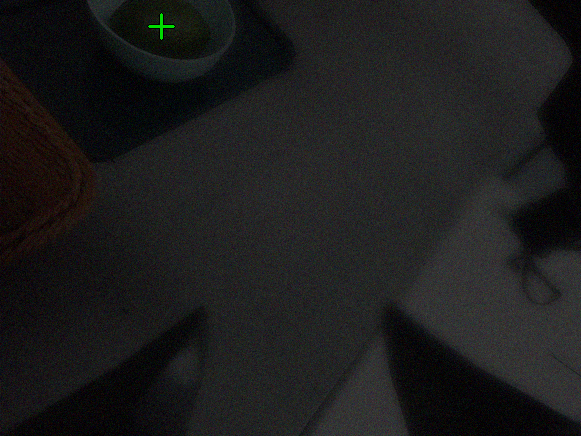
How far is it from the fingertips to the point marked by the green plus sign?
31.2 cm
